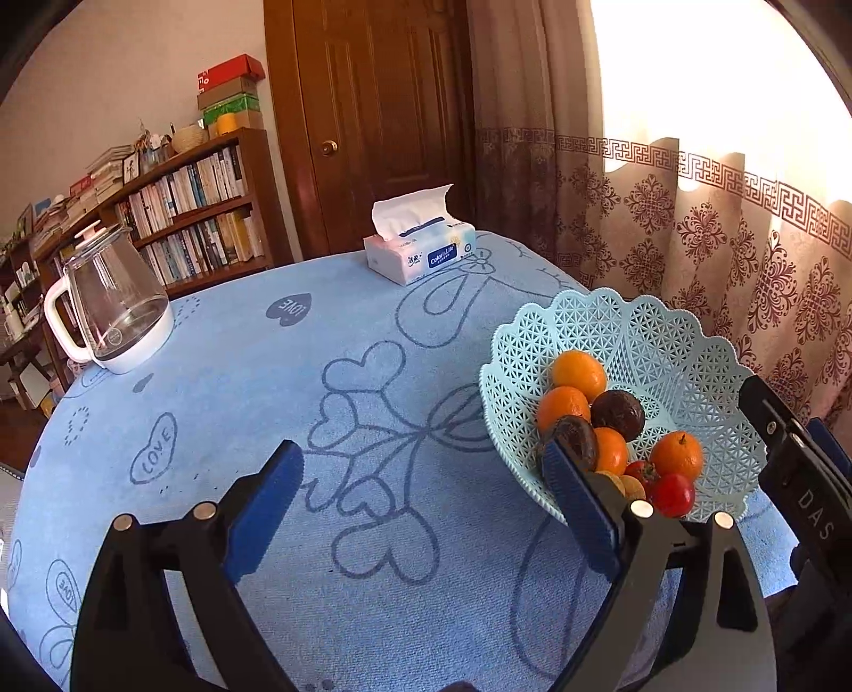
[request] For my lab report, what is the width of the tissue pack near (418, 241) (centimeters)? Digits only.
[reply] 12.8
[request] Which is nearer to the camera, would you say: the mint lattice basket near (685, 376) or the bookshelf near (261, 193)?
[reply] mint lattice basket
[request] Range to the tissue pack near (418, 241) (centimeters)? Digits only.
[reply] 38.6
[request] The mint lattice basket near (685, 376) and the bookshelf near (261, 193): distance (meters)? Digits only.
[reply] 1.305
